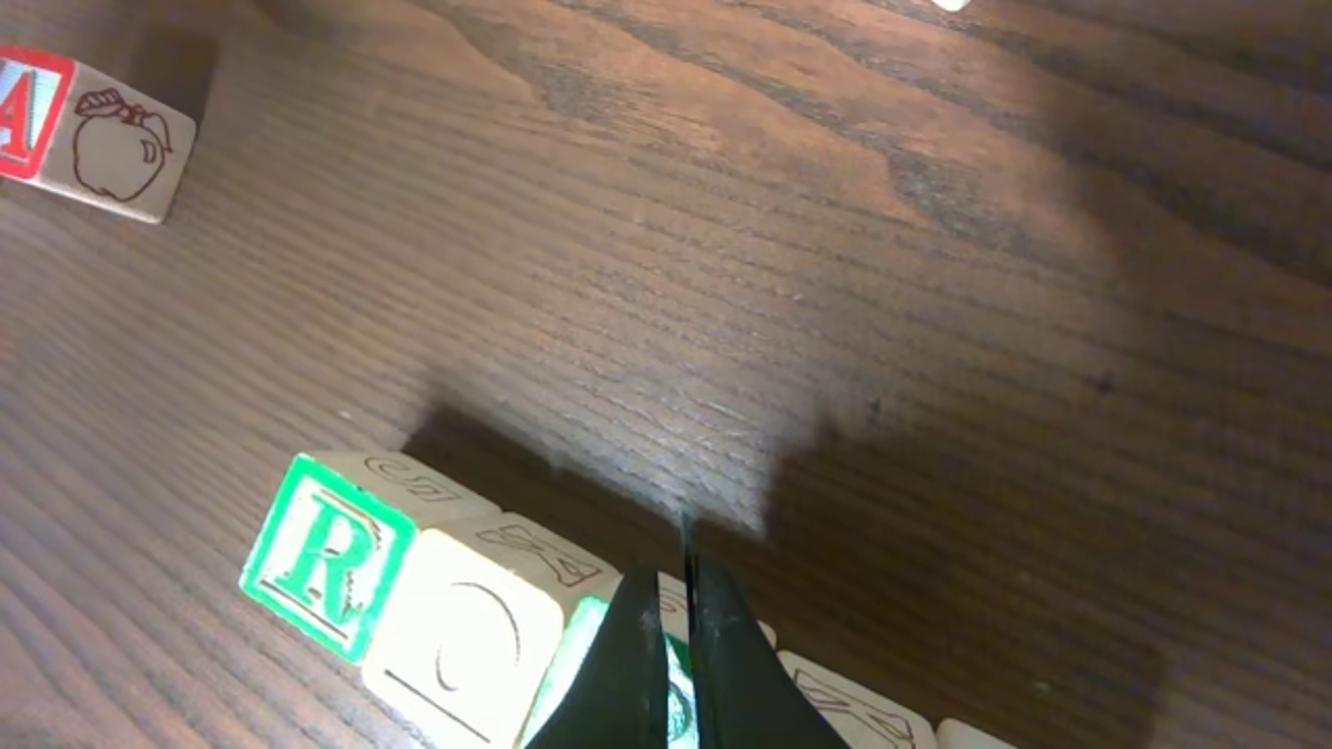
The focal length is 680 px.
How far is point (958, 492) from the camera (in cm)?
12.1
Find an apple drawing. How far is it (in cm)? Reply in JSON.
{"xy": [121, 136], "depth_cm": 16.3}
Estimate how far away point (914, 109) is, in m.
0.131
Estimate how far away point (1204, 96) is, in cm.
11.8
